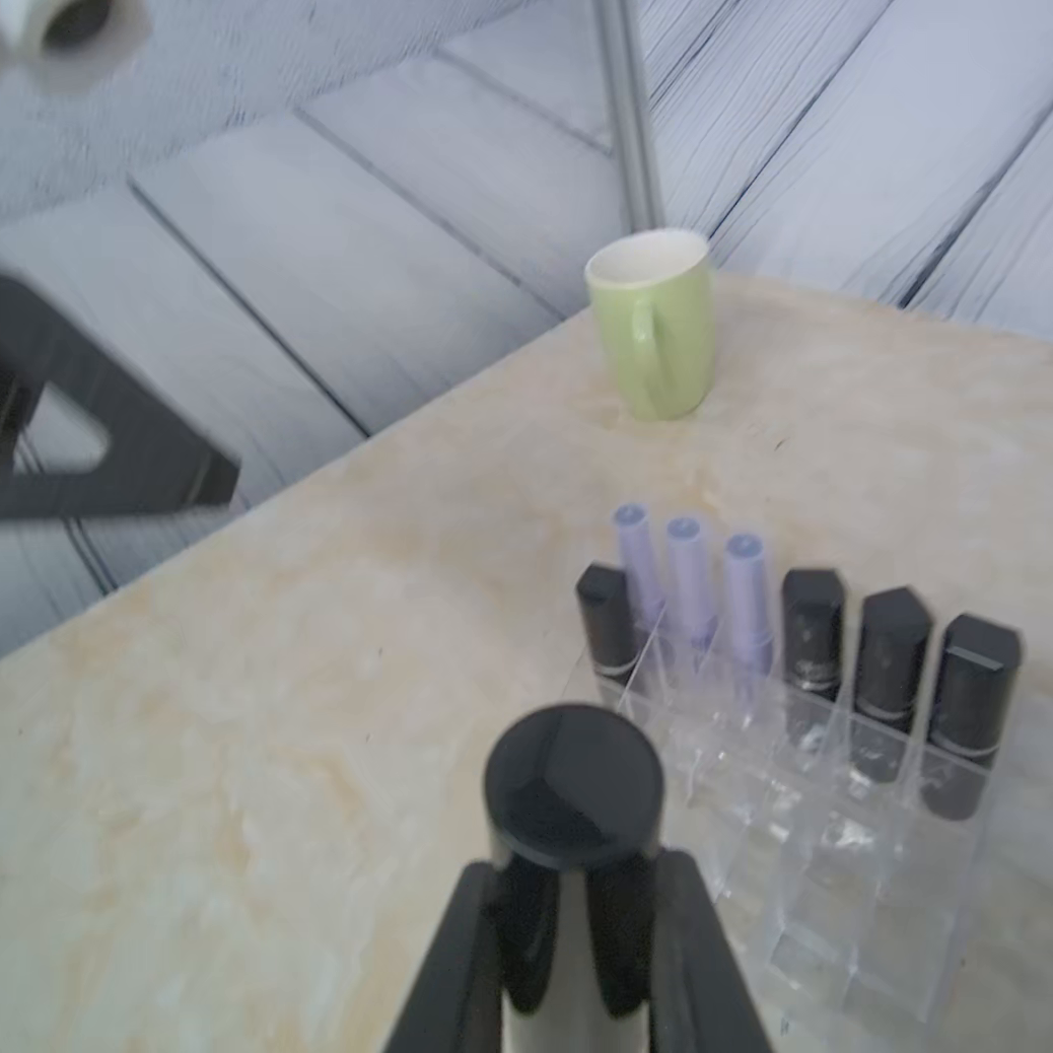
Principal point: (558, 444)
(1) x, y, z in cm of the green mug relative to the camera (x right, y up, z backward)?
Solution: (5.4, 8.7, -42.2)
